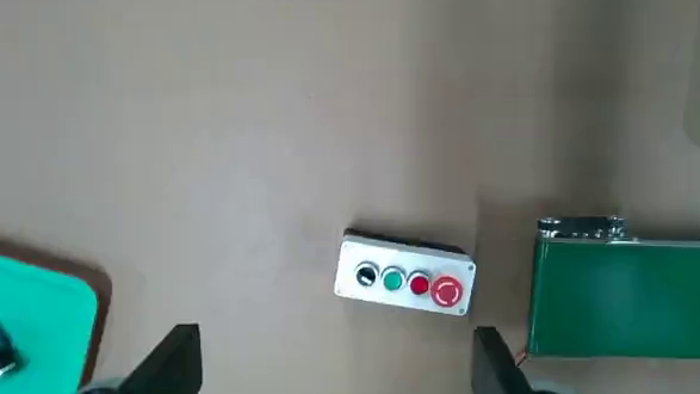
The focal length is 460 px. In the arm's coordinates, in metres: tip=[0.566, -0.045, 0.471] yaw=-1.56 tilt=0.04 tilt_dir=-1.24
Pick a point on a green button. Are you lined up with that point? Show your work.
Green button: pixel (392, 278)
Spot straight below the gripper: (350, 181)
Error right in the picture ≈ 0.051 m
Error up in the picture ≈ -0.113 m
Picture right, in the arm's axes = (cos(yaw), sin(yaw)) = (cos(-1.56), sin(-1.56)) = (0.011, -1.000)
Picture up, in the arm's axes = (-sin(yaw), cos(yaw)) = (1.000, 0.011)
Move = error right × picture right + error up × picture up = 0.051 × (0.011, -1.000) + (-0.113) × (1.000, 0.011) = (-0.112, -0.052) m
Target = tip + move = (0.566, -0.045) + (-0.112, -0.052) = (0.454, -0.097) m
Length of the move = √((-0.112)² + (-0.052)²) = 0.123 m
Lined up (within 0.02 m)? 0.123 ≥ 0.02, so no
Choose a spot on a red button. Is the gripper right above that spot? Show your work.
Red button: pixel (446, 290)
Spot straight below the gripper: (350, 181)
Error right in the picture ≈ 0.115 m
Error up in the picture ≈ -0.125 m
Picture right, in the arm's axes = (cos(yaw), sin(yaw)) = (cos(-1.56), sin(-1.56)) = (0.011, -1.000)
Picture up, in the arm's axes = (-sin(yaw), cos(yaw)) = (1.000, 0.011)
Move = error right × picture right + error up × picture up = 0.115 × (0.011, -1.000) + (-0.125) × (1.000, 0.011) = (-0.124, -0.116) m
Target = tip + move = (0.566, -0.045) + (-0.124, -0.116) = (0.442, -0.161) m
Length of the move = √((-0.124)² + (-0.116)²) = 0.170 m
Lined up (within 0.02 m)? 0.170 ≥ 0.02, so no
